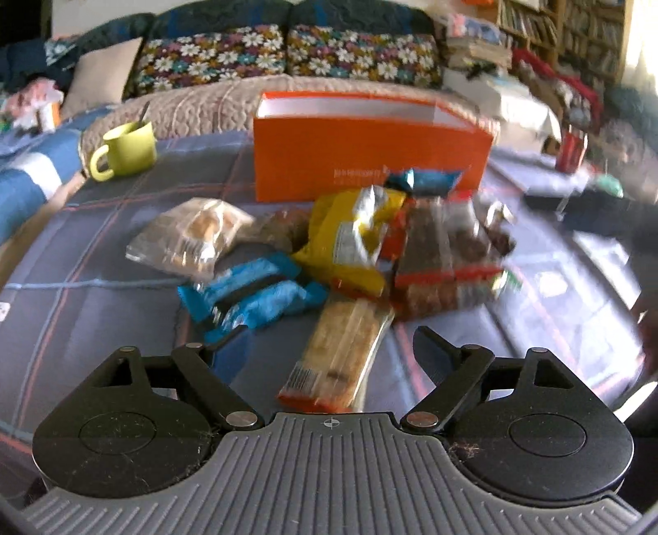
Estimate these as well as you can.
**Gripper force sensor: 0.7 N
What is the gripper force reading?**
The gripper force reading is 0.7 N.

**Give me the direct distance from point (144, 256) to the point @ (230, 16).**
approx. 1.520 m

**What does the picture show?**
A gripper is held over a cloth-covered table with packaged snacks, an open box and a mug, in a cluttered room with a sofa and bookshelves.

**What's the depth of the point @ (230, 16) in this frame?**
approx. 1.102 m

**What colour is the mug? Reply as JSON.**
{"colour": "yellow-green"}

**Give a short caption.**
Gripper facing snacks on a table

